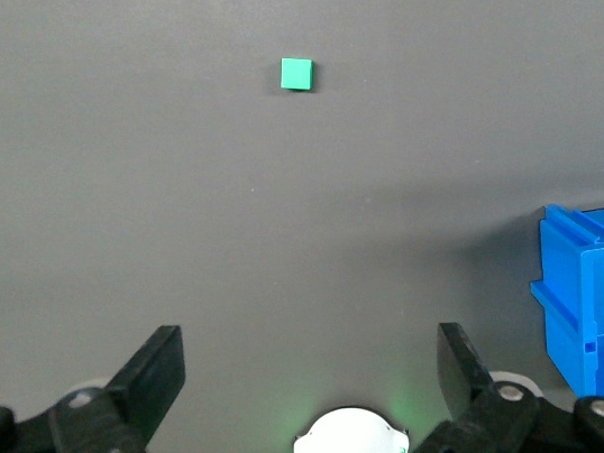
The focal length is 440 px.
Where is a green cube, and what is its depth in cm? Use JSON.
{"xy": [296, 71], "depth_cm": 54.4}
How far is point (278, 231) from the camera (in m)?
0.614
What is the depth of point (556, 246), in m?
0.554
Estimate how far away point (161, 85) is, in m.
0.565
